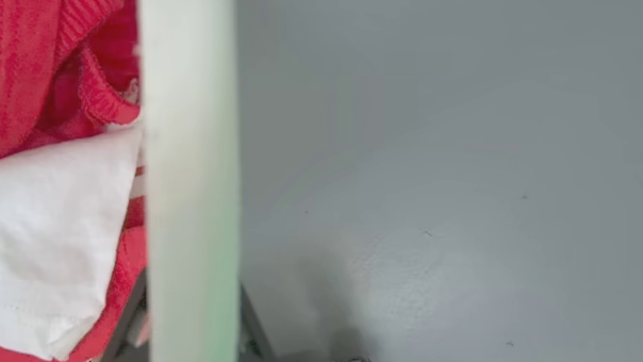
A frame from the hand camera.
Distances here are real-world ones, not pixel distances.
Query: What is the Euclidean distance between point [518, 258] and point [624, 342]? A rough figure will do. Spell it out.
Result: eleven centimetres
Query: So which is further, point [418, 43] or point [466, 303]?
Result: point [466, 303]
Query: Kindly provide the distance between point [466, 303] and point [583, 277]. A rough figure will do. Spell it out.
Result: eight centimetres
Query: Looking at this photo, what's the depth of point [583, 277]? A rough figure will do. Spell it out.
Result: forty-three centimetres
Query: Let me check the distance from point [368, 171] to point [289, 196]. A rough figure will do. Spell it out.
Result: six centimetres
